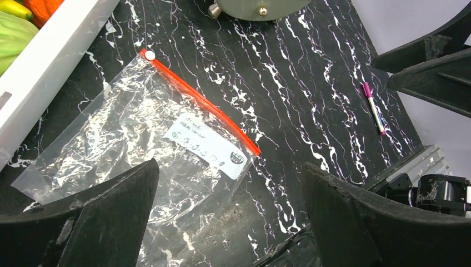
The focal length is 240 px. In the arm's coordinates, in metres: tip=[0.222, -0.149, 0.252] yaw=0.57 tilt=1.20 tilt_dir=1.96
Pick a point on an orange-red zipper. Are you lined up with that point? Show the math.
Orange-red zipper: at (189, 90)
Spot straight below the gripper: (161, 189)
Error right in the picture: about 0.030 m
Error up in the picture: about 0.164 m
Picture right, in the arm's axes = (cos(yaw), sin(yaw)) = (cos(0.57), sin(0.57)) = (0.842, 0.540)
Picture up, in the arm's axes = (-sin(yaw), cos(yaw)) = (-0.540, 0.842)
Move = error right * picture right + error up * picture up = 0.030 * (0.842, 0.540) + 0.164 * (-0.540, 0.842) = (-0.063, 0.154) m
New position = tip + move = (0.222, -0.149) + (-0.063, 0.154) = (0.159, 0.005) m
Distance to move = sqrt((-0.063)^2 + 0.154^2) = 0.166 m
Lined up (within 0.02 m)? 0.166 >= 0.02, so no
